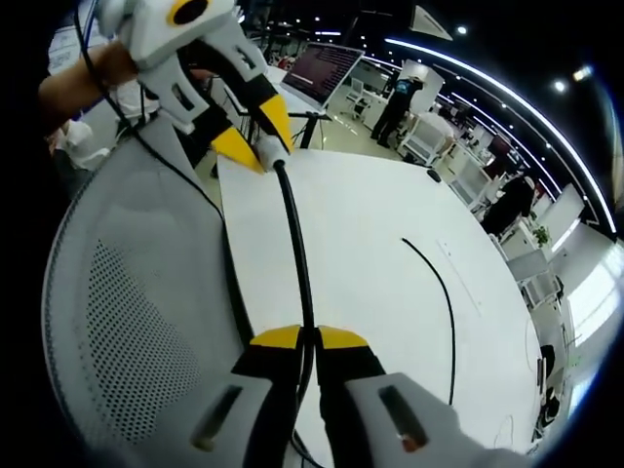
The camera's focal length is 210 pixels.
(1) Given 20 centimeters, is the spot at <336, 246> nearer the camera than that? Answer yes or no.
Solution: No.
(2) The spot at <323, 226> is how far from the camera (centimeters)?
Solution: Estimated at 44 centimeters.
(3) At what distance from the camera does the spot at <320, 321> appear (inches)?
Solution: Somewhere near 12 inches.
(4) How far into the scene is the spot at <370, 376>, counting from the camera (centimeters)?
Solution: Somewhere near 6 centimeters.
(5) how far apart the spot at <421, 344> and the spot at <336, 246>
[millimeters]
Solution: About 271 millimeters.
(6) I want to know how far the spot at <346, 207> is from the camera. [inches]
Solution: It's roughly 20 inches from the lens.
